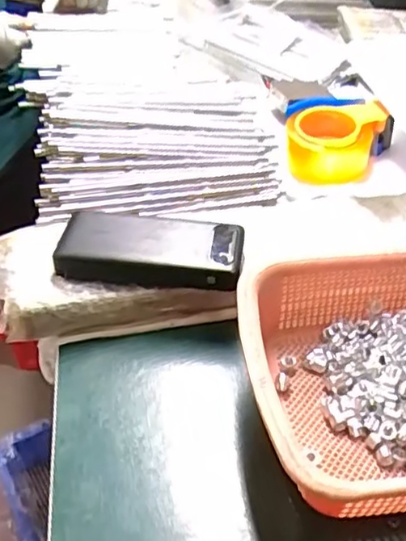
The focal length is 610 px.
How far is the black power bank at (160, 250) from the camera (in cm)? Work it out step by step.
Edges: (57, 243), (242, 261)
Actual span ≈ 15.9 cm
Span in the image = sqrt((242 - 57)^2 + (261 - 243)^2) = 186 px
Depth = focal length * actual span / span in the image = 610 * 15.9 / 186 = 52.1 cm
